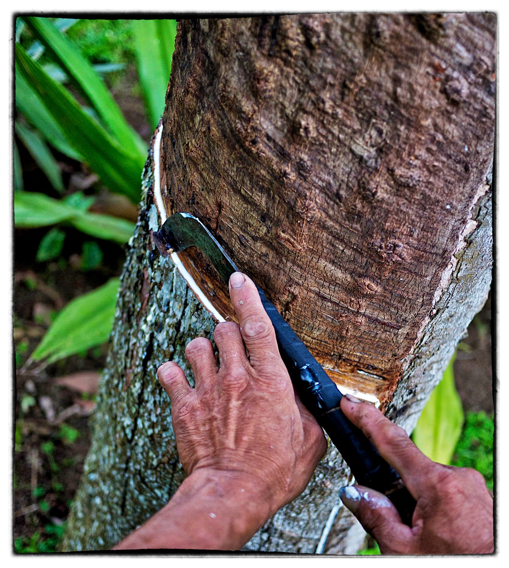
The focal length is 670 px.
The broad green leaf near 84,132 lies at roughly 63.8 cm from the camera.
